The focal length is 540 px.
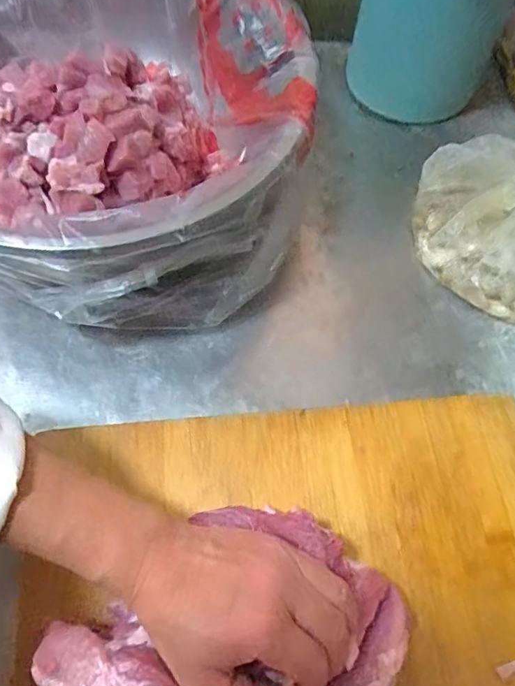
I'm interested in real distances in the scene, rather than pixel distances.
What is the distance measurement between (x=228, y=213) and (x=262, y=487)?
7.68 inches

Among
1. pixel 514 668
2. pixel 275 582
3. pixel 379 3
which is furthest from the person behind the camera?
pixel 379 3

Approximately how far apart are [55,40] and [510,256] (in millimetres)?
442

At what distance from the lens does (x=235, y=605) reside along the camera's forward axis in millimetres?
263

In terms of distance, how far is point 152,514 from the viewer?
300 millimetres

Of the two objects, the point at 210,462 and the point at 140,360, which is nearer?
the point at 210,462

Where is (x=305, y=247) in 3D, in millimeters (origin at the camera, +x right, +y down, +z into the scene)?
(42, -83, 491)

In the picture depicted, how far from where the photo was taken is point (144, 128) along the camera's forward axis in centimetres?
44.1

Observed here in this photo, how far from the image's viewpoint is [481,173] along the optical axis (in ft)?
1.623

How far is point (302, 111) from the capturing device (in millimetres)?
415

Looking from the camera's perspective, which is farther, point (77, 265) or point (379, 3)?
point (379, 3)

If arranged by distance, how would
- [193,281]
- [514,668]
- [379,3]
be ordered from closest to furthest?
[514,668]
[193,281]
[379,3]

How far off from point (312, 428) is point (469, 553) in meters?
0.136

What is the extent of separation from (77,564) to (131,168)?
0.294 m

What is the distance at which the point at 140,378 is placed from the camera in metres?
0.439

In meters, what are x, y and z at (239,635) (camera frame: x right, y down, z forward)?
(-0.009, 0.143, 0.253)

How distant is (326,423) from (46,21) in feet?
1.383

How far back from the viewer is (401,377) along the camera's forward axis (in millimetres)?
455

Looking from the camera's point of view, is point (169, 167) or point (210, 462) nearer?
point (210, 462)

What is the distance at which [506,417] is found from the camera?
41.3 cm

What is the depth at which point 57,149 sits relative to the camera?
0.422 m

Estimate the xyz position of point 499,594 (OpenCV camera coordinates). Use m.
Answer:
(0.159, 0.166, 0.349)

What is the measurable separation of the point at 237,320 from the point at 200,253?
0.265 feet
